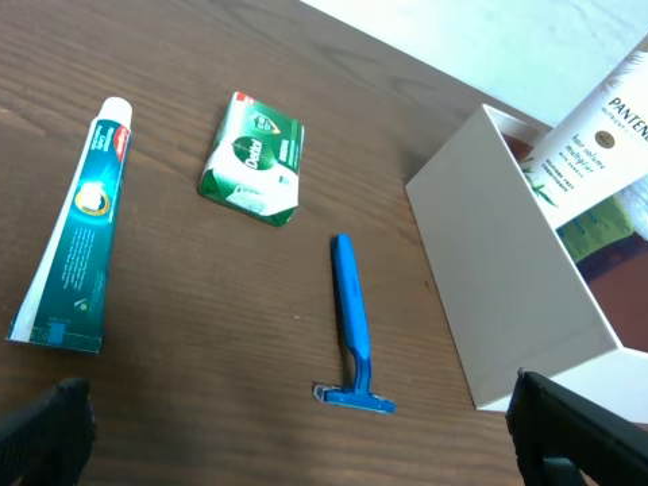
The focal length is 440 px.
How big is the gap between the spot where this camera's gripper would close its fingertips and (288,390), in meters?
0.126

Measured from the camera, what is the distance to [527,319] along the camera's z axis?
0.826 feet

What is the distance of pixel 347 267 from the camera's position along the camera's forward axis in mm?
268

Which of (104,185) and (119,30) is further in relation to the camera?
(119,30)

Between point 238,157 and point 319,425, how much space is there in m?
0.153

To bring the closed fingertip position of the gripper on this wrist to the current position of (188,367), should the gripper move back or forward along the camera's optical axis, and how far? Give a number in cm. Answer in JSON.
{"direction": "forward", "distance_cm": 10.1}

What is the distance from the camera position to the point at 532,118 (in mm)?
705

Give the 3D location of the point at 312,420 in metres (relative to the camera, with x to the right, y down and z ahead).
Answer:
(-0.006, 0.086, 0.212)

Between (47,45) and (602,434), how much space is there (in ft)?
1.106

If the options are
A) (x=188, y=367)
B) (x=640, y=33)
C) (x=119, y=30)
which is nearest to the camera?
(x=188, y=367)

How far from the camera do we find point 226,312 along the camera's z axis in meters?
0.223

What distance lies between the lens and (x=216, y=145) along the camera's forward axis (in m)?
0.262

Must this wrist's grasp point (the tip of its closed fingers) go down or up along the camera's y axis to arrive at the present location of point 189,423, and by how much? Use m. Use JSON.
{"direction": "down", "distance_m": 0.043}

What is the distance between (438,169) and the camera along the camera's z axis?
1.152ft

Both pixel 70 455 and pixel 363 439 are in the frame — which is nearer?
pixel 70 455

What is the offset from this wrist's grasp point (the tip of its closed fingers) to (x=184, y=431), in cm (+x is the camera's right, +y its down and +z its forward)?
(-5.1, 4.5, 8.4)

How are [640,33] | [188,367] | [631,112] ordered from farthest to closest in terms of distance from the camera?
1. [640,33]
2. [631,112]
3. [188,367]

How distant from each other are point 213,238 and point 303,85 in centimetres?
21.6

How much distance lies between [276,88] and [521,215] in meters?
0.225

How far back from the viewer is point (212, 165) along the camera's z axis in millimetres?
246

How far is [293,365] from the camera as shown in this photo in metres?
0.225

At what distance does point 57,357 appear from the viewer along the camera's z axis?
0.557 feet

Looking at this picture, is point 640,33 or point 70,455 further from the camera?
point 640,33

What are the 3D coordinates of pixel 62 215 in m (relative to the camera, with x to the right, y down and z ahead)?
(-0.119, -0.013, 0.191)

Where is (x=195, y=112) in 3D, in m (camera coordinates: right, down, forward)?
(-0.091, -0.092, 0.304)

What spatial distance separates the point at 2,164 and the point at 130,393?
133 millimetres

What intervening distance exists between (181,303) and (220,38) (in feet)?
0.883
